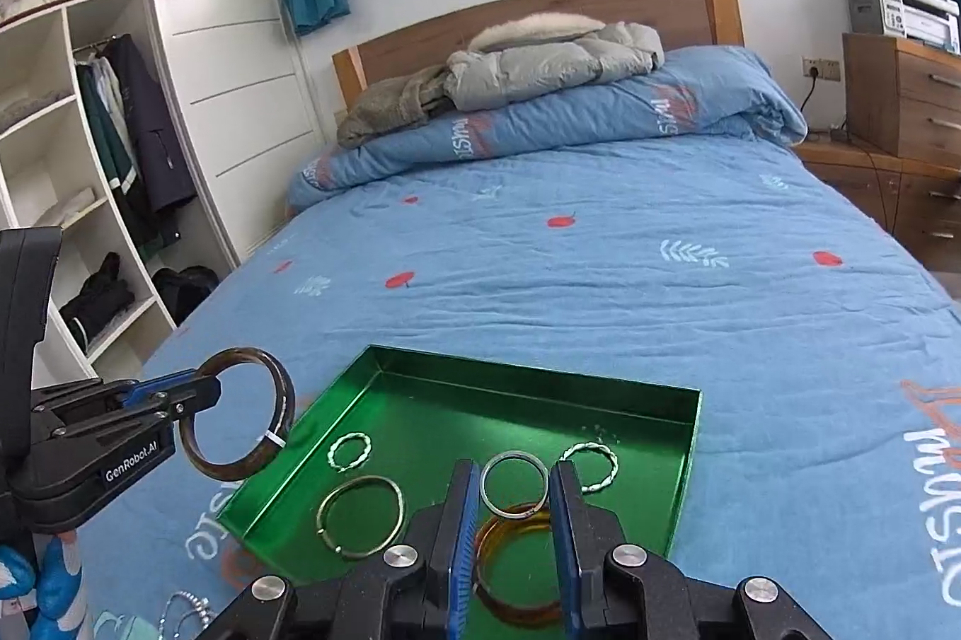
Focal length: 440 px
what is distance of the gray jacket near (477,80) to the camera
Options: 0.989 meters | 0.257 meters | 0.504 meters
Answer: 0.989 meters
